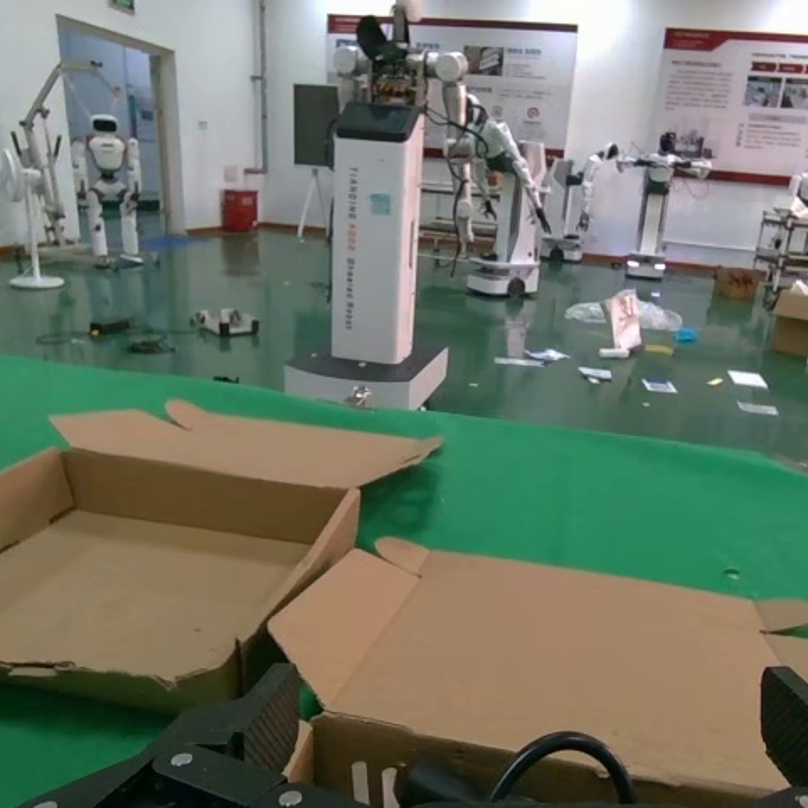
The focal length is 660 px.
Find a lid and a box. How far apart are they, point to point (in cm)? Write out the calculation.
Lid: pixel (249, 446), depth ≈ 63.0 cm
Box: pixel (118, 568), depth ≈ 46.0 cm
Difference across the image ≈ 8.3 cm
Depth difference = 63.0 − 46.0 = 17.0 cm
Straight-line distance = √(difference across the image² + depth difference²) = √(8.3² + 17.0²) = 18.9 cm
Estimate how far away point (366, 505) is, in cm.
57.6
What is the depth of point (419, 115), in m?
2.459
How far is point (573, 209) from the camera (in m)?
6.645
